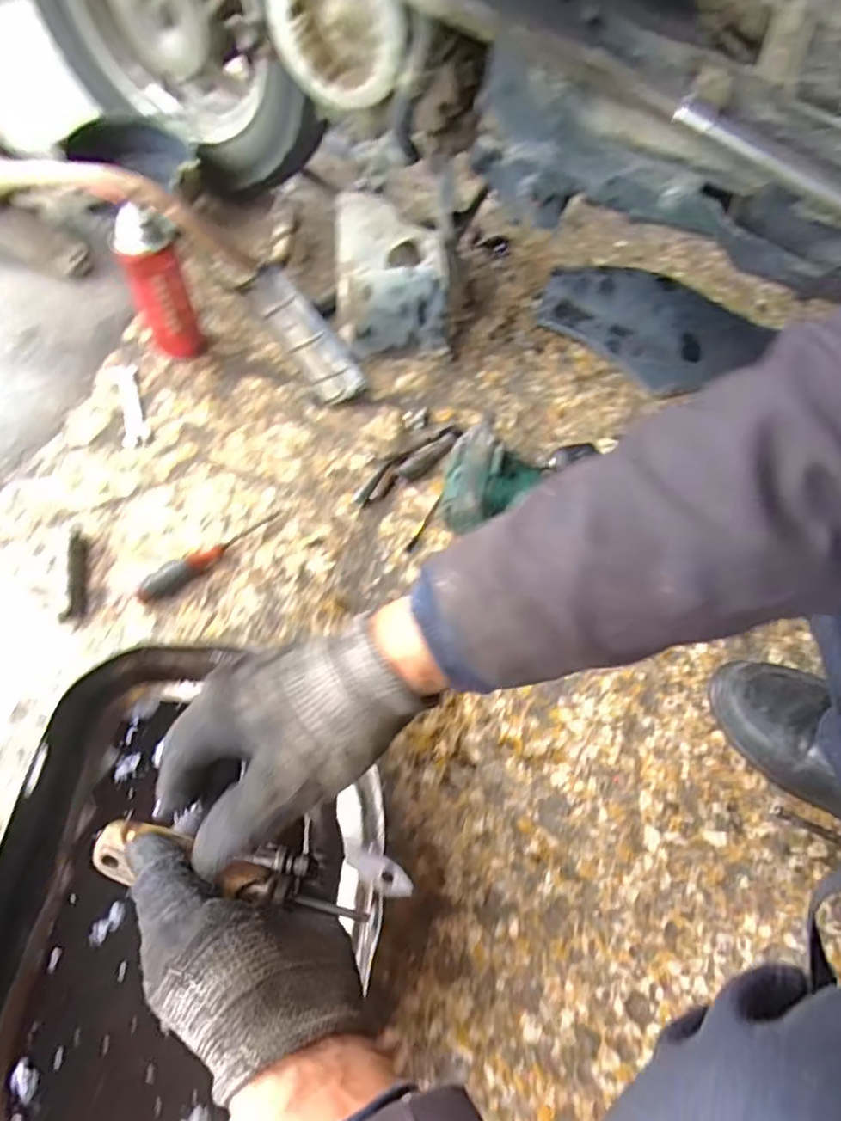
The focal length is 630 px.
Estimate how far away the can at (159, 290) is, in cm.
68.1
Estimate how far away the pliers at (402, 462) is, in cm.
69.0
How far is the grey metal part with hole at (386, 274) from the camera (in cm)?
77.9
